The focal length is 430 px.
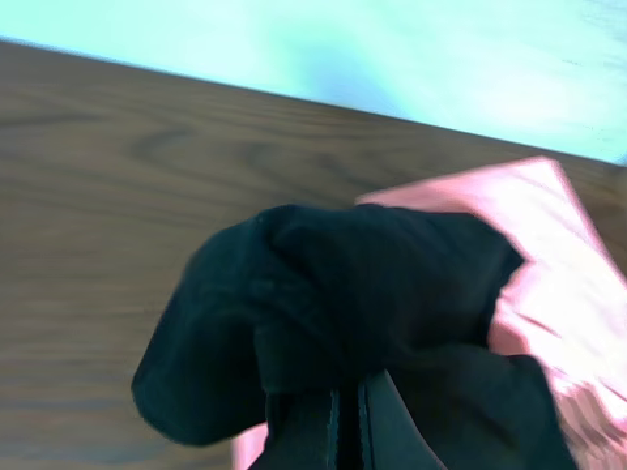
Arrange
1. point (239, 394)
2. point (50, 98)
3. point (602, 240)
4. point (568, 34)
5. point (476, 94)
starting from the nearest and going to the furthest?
point (239, 394), point (568, 34), point (50, 98), point (476, 94), point (602, 240)

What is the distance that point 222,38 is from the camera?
0.379 m

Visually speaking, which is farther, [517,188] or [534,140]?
[534,140]

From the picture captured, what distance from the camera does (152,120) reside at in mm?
402

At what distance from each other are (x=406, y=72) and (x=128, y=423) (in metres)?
0.379

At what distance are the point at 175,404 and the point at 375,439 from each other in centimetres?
6.3

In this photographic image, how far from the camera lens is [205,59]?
1.324 feet

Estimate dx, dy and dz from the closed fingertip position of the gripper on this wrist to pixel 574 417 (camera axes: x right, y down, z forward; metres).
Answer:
(0.231, 0.133, 0.272)

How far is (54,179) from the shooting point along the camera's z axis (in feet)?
1.186

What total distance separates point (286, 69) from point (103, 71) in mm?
170

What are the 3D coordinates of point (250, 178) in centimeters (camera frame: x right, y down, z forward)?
(-5.8, -5.3, 40.1)

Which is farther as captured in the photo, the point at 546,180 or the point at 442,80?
the point at 546,180

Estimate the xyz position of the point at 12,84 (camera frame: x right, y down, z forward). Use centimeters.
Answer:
(-25.9, -13.1, 38.6)

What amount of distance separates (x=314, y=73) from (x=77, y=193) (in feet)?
0.775

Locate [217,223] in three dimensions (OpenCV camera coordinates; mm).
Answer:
(-82, -10, 377)

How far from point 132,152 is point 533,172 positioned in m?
0.426

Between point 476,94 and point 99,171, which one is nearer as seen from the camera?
point 99,171

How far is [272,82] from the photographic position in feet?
1.414

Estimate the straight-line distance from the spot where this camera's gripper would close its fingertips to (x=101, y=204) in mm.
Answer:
328

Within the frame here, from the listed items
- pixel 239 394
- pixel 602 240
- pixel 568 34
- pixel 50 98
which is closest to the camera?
pixel 239 394

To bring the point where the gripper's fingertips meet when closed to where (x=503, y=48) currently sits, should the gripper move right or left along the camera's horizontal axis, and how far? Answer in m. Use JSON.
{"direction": "right", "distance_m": 0.168}

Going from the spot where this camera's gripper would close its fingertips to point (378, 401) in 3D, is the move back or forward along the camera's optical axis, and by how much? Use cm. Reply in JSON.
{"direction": "back", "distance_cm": 2.4}

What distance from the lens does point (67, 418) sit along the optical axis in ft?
0.981

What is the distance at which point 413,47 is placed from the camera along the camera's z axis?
38.1 cm

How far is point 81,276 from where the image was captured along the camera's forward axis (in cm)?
33.7

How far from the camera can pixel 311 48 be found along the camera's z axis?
388 millimetres

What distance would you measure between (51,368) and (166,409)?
0.254 metres
